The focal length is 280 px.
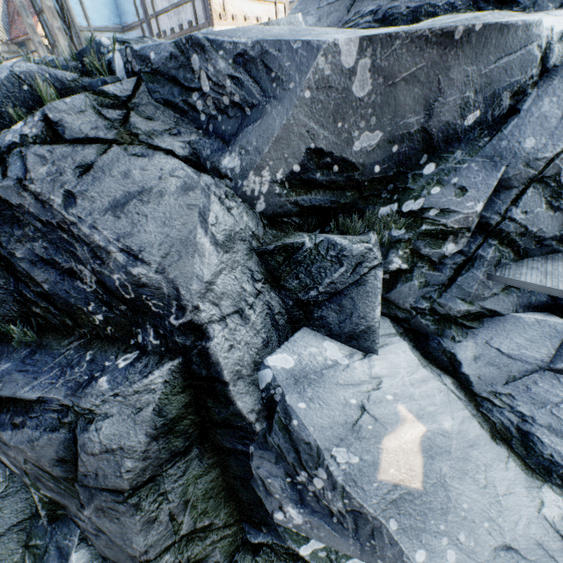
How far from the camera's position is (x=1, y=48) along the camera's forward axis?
1756 centimetres

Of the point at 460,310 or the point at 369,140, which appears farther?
the point at 460,310

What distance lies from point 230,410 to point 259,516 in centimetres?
261

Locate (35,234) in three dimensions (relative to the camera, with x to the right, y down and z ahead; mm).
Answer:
(-3243, -621, 3713)

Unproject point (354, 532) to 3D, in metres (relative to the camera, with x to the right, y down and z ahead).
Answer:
(0.88, 3.03, 3.40)

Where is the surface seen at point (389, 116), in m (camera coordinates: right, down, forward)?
(1.36, -2.08, 3.56)

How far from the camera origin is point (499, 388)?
4.58 meters

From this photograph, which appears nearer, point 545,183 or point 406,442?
point 406,442

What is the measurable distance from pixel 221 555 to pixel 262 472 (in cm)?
241

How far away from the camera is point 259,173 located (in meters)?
3.68

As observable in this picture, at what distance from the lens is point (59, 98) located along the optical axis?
3.58 m

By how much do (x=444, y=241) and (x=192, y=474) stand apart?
506 cm

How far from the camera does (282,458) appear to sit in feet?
12.2

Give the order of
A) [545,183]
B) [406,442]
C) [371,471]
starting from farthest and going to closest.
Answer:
[545,183]
[406,442]
[371,471]

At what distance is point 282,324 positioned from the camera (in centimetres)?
416

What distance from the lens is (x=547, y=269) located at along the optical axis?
14.1 feet

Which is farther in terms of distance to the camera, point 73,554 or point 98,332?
point 73,554

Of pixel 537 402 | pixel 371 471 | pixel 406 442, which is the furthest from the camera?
pixel 537 402

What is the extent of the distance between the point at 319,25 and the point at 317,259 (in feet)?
14.5

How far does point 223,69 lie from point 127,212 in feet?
6.47

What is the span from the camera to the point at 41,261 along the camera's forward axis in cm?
385

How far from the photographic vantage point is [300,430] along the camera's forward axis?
339 cm

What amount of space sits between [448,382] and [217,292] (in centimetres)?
399
